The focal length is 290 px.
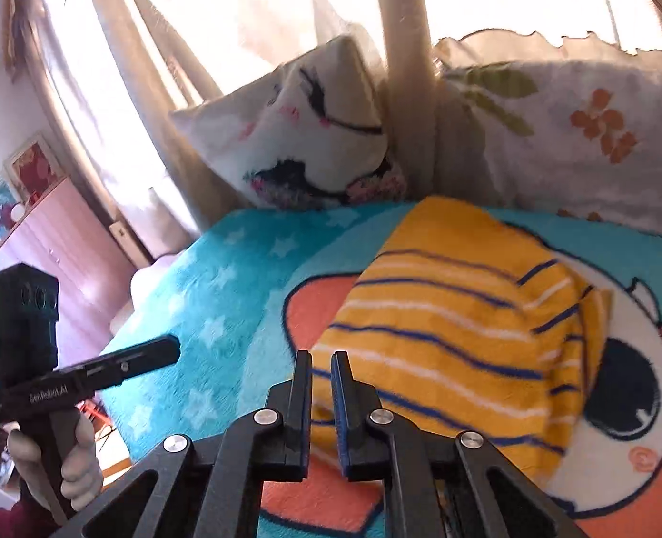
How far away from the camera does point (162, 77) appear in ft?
1.59

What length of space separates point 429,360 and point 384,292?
0.07 metres

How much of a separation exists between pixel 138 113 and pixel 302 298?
1.887ft

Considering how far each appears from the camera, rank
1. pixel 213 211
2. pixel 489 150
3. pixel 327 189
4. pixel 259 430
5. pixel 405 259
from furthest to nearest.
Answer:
1. pixel 213 211
2. pixel 327 189
3. pixel 489 150
4. pixel 405 259
5. pixel 259 430

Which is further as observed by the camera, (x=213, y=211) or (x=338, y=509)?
(x=213, y=211)

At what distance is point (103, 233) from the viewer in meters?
1.40

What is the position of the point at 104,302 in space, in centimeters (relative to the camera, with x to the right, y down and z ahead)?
(-141.5, 19.2, 142.3)

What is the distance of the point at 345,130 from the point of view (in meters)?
0.33

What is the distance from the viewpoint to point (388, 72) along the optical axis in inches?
12.43

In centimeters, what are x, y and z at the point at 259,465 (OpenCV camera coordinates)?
(-1.7, 4.9, 5.9)

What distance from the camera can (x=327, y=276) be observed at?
36.6cm

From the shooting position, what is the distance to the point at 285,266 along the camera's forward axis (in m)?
0.42

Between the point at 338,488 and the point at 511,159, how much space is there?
0.38 meters

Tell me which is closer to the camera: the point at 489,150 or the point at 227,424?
the point at 227,424

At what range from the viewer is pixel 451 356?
16.5cm

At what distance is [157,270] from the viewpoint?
3.591ft

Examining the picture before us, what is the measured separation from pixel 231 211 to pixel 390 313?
1.989 ft
